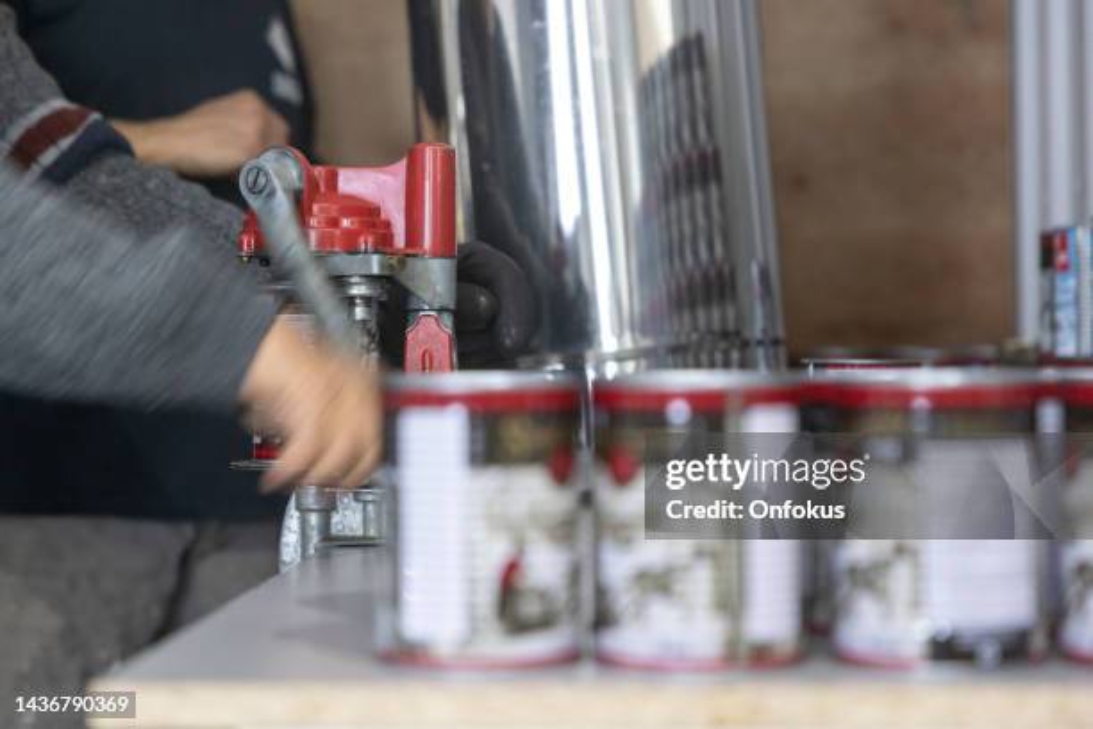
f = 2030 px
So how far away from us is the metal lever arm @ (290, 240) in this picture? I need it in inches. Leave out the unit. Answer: 39.9
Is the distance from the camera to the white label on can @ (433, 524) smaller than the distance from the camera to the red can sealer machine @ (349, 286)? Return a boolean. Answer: True
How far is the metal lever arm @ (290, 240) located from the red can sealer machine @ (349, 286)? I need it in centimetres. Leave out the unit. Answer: 5.9
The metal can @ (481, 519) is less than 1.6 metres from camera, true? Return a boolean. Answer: True
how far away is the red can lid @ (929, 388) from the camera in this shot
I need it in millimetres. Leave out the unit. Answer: 780
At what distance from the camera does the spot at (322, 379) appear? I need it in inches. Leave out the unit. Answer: 34.8
